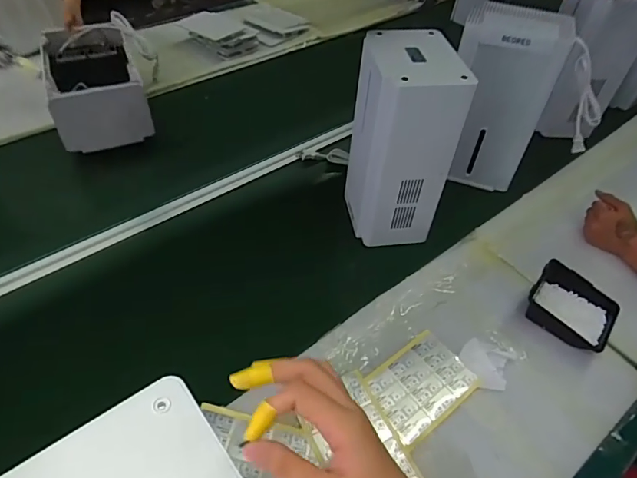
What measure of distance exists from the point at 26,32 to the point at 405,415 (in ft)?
4.533

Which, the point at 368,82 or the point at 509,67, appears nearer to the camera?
the point at 368,82

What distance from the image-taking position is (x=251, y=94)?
1658 mm

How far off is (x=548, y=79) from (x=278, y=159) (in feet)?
1.895

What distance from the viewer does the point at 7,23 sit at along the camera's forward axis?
47.34 inches

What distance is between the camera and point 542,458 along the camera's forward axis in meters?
0.658

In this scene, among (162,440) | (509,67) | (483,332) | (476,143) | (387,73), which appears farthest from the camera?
(476,143)

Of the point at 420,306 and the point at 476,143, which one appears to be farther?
the point at 476,143

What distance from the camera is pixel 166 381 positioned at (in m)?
0.327

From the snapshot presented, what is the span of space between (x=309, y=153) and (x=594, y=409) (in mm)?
750

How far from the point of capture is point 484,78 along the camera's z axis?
89.0 cm

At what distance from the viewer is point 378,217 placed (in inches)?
33.47

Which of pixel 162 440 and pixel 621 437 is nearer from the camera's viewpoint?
pixel 162 440

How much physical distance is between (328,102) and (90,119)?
827mm

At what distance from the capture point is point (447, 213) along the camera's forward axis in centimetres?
107.5

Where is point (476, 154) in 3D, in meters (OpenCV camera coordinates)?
(0.351, -0.187, 1.009)

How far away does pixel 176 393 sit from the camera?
32.4 centimetres

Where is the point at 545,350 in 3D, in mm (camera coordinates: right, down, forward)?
(376, 184, 752)

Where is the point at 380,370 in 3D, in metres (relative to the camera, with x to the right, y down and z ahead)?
(0.098, 0.209, 0.721)

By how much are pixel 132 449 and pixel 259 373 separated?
0.324 feet

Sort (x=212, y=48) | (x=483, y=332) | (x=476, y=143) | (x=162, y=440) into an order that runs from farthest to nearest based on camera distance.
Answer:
1. (x=212, y=48)
2. (x=476, y=143)
3. (x=483, y=332)
4. (x=162, y=440)

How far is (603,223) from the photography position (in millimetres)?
917

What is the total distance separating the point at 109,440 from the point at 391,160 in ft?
1.941
